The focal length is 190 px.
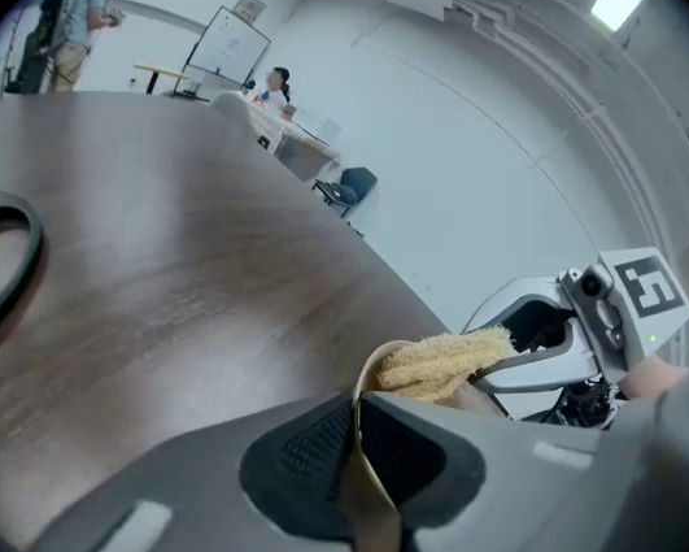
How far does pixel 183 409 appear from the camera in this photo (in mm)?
85

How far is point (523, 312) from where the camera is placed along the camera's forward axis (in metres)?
0.121

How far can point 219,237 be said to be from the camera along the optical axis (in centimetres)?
20.1

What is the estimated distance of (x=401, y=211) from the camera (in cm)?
206.5

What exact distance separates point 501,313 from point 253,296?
8.40 inches

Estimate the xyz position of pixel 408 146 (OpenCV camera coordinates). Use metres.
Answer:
(0.661, -1.405, 1.864)

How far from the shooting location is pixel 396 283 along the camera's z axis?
0.407 meters

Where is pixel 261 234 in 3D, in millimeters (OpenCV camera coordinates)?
(-110, -56, 249)

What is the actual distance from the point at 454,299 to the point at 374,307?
6.955 ft

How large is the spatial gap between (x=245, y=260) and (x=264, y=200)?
157mm

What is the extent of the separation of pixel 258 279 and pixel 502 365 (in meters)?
0.223

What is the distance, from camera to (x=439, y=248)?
1.987m

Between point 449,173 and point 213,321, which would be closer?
point 213,321

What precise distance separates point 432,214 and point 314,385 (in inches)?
84.85

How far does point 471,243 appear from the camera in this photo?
1829mm

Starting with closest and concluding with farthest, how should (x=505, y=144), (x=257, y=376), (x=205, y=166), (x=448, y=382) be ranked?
(x=448, y=382), (x=257, y=376), (x=205, y=166), (x=505, y=144)

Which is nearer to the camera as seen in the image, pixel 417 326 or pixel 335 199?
pixel 417 326

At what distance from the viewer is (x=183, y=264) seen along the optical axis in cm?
15.2

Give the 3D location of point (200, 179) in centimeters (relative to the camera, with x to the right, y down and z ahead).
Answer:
(-21.3, -14.7, 24.5)

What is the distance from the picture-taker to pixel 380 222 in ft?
7.203

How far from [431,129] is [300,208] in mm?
2186

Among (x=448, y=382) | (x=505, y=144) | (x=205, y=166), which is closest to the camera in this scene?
(x=448, y=382)

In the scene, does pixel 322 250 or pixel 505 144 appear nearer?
pixel 322 250
